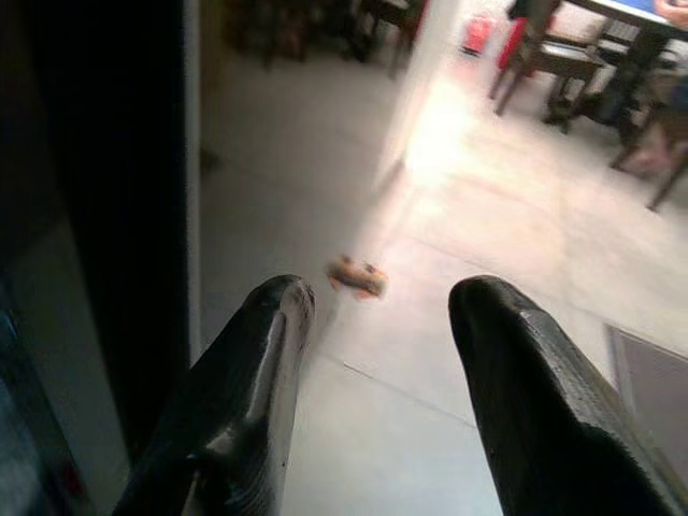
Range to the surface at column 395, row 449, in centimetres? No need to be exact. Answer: Approximately 84 cm.
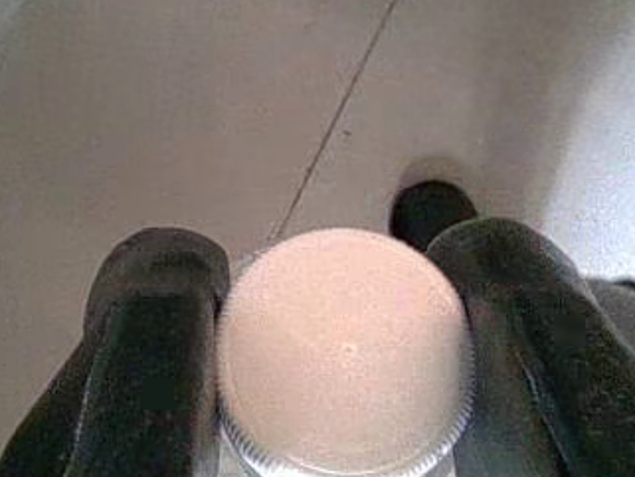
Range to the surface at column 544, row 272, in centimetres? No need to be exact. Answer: Approximately 9 cm.
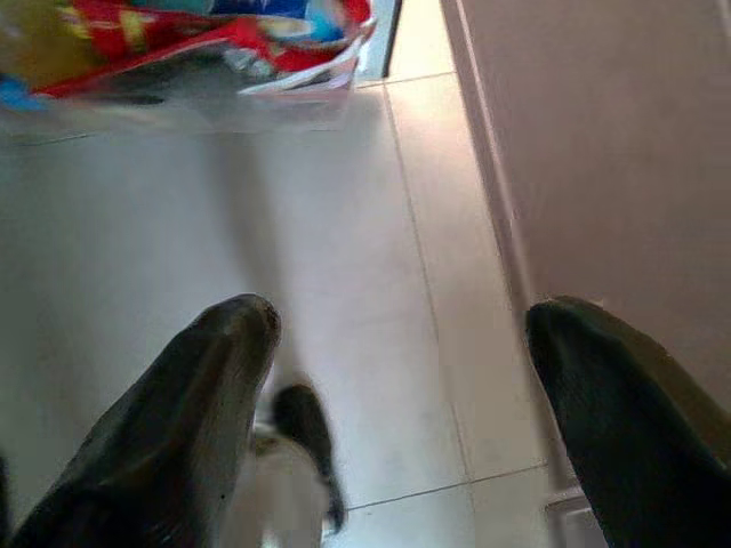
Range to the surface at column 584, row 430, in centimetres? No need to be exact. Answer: Approximately 8 cm.
